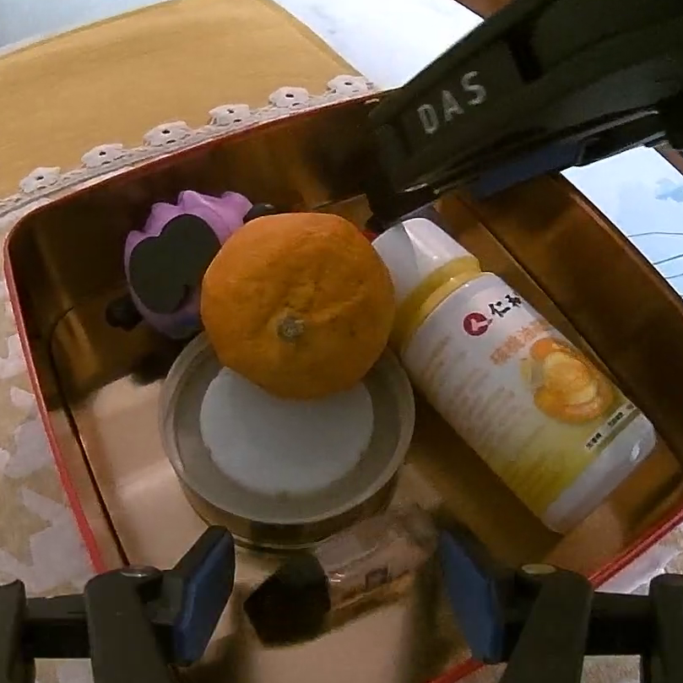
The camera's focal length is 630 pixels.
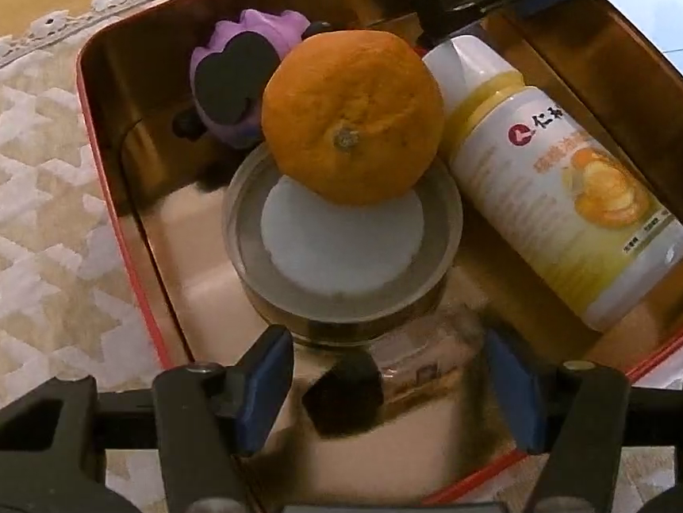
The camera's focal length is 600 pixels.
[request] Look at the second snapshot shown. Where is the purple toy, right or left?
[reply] left
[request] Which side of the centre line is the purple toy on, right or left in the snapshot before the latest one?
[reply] left
